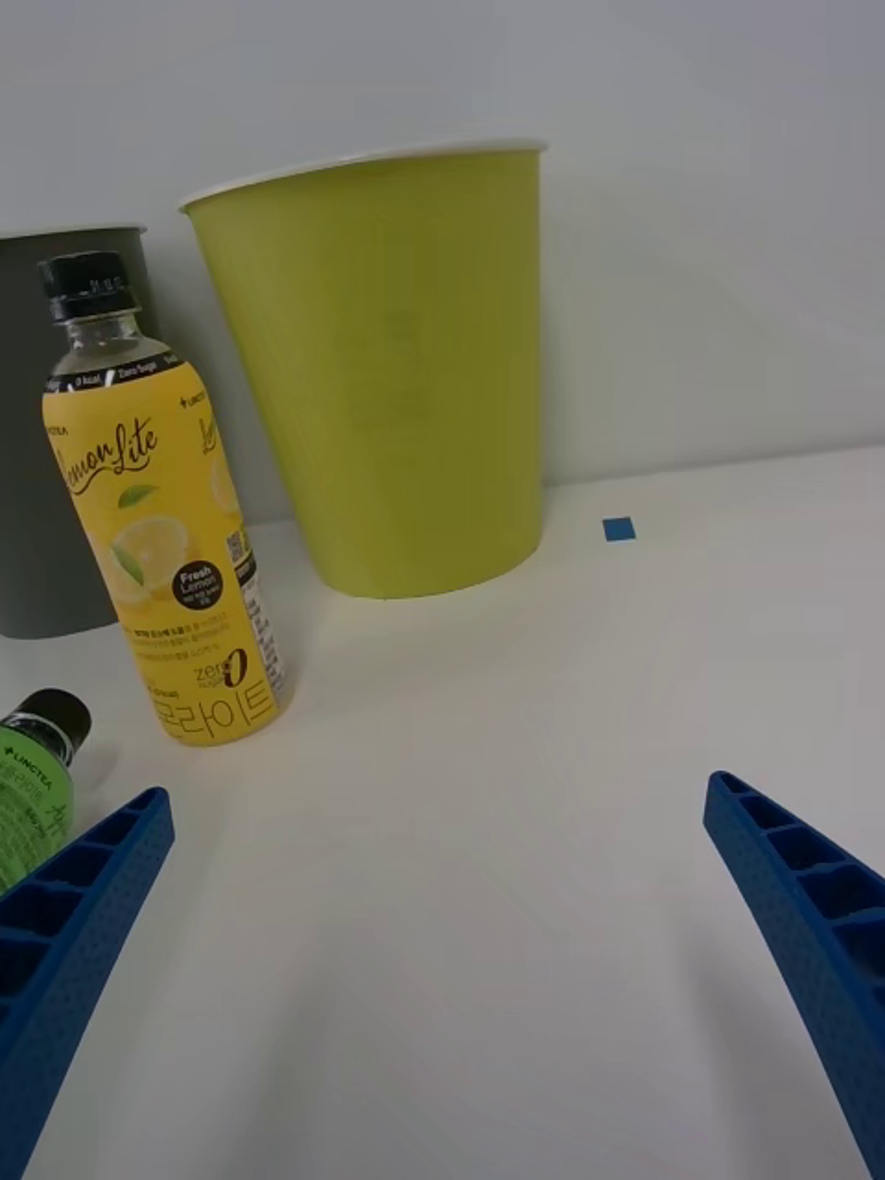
Confirm or deny: the yellow bottle is wider than 100 mm. Format: JSON
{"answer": false}

I'd like the real length of the yellow bottle, please. Give it in millimeters. Format: JSON
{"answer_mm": 204}

Estimate how far from the lens the green bin @ <397, 369> is. Give it in millimeters. Format: JSON
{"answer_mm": 368}

Of the yellow bottle and the gray bin @ <56, 535>, which has the smaller depth? Format: JSON
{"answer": "yellow bottle"}

